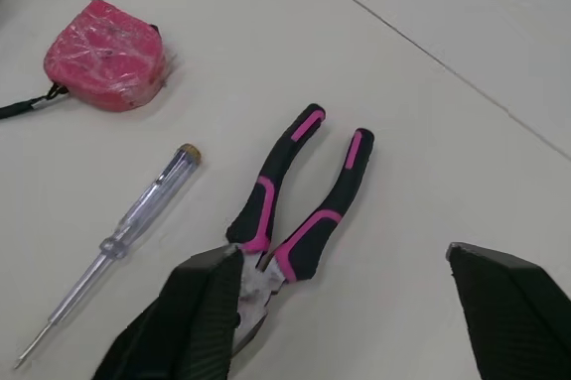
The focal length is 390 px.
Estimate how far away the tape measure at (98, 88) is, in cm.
20.5
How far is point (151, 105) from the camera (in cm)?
22.3
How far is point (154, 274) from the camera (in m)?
0.195
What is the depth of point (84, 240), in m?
0.196
